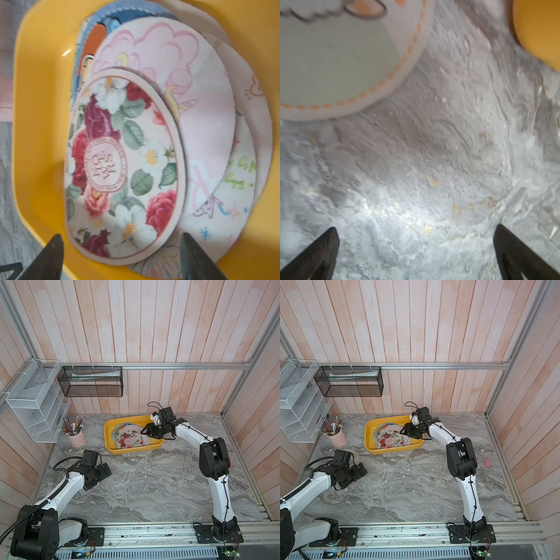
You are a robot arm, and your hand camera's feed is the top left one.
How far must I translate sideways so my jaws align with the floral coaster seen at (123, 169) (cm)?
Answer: Left 0.2 cm.
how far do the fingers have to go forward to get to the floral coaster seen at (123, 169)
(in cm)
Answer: 9.0 cm.
